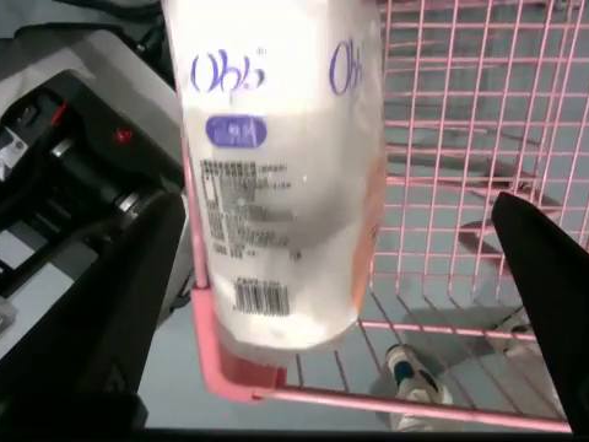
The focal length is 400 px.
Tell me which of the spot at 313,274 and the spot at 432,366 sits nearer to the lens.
spot at 313,274
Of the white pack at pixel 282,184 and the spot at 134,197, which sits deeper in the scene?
spot at 134,197
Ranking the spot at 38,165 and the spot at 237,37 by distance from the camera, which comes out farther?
spot at 38,165
